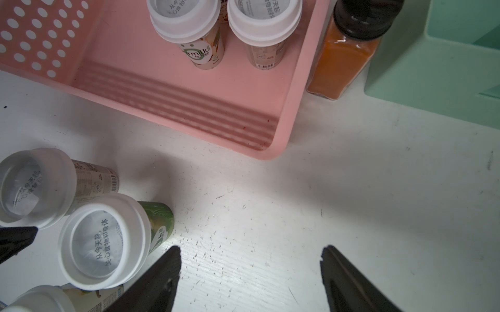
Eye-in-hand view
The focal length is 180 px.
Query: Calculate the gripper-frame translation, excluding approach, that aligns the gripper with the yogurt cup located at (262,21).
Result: Right: 1.0 cm / up: 11.7 cm.
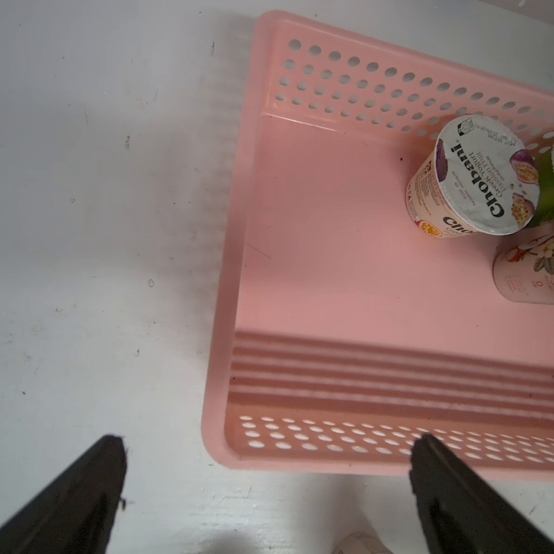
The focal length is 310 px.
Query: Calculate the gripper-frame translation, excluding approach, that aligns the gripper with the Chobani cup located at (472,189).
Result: Right: 15.4 cm / up: 3.3 cm.
